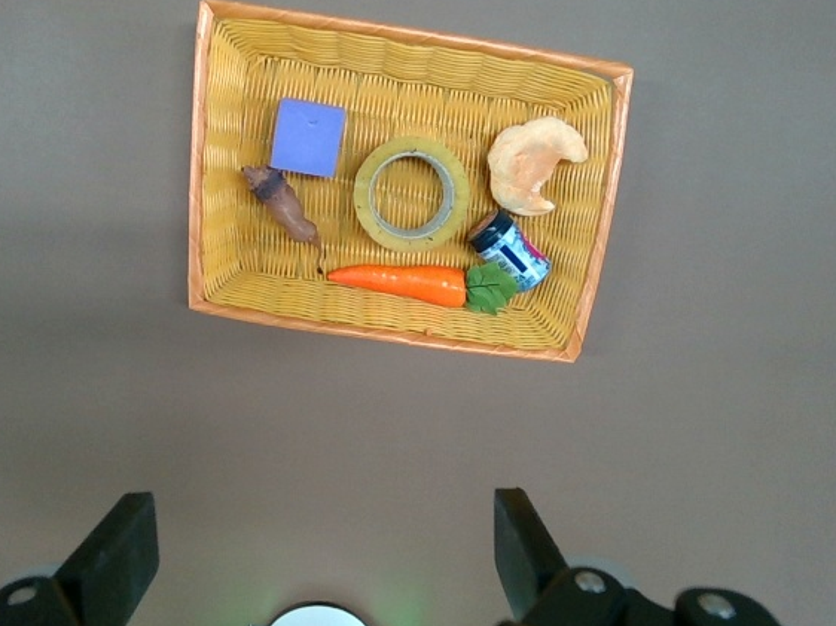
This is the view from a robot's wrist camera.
Q1. If a zoomed-in crop is centered on the tape and I want it on the purple cube at (307,139) instead, which way do I slide the crop, left or right?
A1. left

Q2. A bar sliding in from the right side of the image would reach which one last, the purple cube at (307,139) or the tape?
A2. the purple cube

